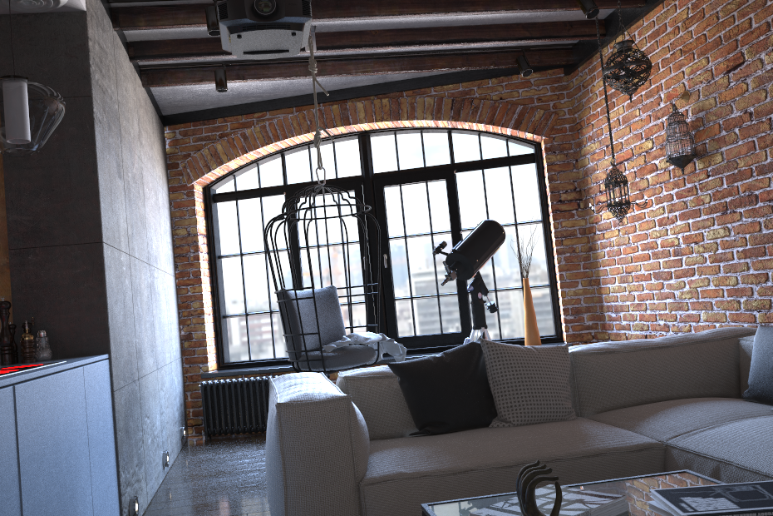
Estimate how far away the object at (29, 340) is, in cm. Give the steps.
Edge pixels: (26, 320), (29, 363)
Real size ~ 18.3 cm
Size in the image = sqrt((29 - 26)**2 + (363 - 320)**2) = 43 px
Focal length ~ 740 px
Distance from the camera = focal length * real size / size in the image = 740 * 18.3 / 43 = 314.9 cm
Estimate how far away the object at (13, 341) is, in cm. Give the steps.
Edge pixels: (12, 322), (15, 363)
Real size ~ 17.6 cm
Size in the image = sqrt((15 - 12)**2 + (363 - 322)**2) = 41 px
Distance from the camera = focal length * real size / size in the image = 740 * 17.6 / 41 = 317.7 cm
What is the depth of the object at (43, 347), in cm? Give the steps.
Edge pixels: (40, 330), (44, 360)
Real size ~ 13.4 cm
Size in the image = sqrt((44 - 40)**2 + (360 - 330)**2) = 30 px
Distance from the camera = focal length * real size / size in the image = 740 * 13.4 / 30 = 330.5 cm
